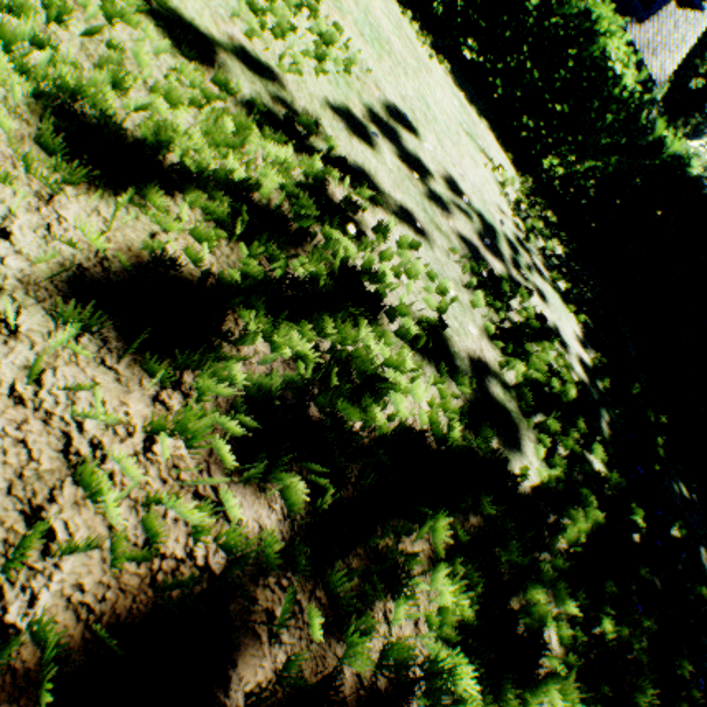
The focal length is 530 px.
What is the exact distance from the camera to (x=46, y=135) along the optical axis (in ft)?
5.14

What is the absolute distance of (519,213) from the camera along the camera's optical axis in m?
6.36

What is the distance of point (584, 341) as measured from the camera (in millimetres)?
5602

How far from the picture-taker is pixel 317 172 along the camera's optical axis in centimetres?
268

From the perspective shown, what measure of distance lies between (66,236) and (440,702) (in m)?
1.69

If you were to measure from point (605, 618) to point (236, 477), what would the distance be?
2066 millimetres

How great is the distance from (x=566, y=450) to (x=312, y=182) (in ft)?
7.58

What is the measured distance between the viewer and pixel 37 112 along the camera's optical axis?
1.65 metres

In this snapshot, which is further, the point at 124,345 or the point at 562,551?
the point at 562,551

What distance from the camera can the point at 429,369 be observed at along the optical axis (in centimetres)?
255

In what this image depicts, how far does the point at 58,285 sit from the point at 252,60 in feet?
7.12

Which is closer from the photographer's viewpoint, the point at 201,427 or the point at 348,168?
the point at 201,427

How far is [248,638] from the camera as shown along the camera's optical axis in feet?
4.41

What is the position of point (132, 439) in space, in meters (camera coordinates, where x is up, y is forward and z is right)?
(-0.21, 1.37, -0.54)

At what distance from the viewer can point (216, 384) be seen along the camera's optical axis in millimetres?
1611

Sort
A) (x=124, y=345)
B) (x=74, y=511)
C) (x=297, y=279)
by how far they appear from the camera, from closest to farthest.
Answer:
1. (x=74, y=511)
2. (x=124, y=345)
3. (x=297, y=279)

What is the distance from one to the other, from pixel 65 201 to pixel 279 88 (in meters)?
1.88

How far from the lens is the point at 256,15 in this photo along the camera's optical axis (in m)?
3.28

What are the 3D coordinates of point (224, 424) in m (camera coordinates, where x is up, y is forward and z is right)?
(-0.20, 1.54, -0.36)

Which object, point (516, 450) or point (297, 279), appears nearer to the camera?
point (297, 279)

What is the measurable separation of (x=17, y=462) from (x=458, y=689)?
4.66 feet

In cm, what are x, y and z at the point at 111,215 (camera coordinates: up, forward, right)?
(43, 165, -74)

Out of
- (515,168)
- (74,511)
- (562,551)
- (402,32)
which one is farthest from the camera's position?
(515,168)
